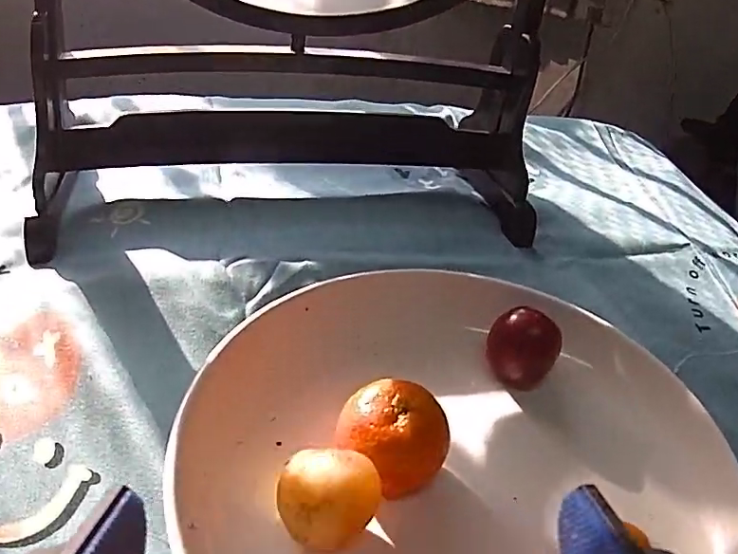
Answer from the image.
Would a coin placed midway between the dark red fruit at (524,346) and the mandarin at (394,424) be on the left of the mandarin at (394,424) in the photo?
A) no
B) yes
A
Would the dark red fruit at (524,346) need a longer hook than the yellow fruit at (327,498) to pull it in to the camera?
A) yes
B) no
A
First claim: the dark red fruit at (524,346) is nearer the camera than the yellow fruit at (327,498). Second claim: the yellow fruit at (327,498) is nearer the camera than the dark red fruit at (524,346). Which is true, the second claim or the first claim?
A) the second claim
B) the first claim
A
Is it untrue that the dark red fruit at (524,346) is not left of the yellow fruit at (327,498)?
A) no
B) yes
A
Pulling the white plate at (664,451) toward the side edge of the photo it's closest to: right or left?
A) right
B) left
A
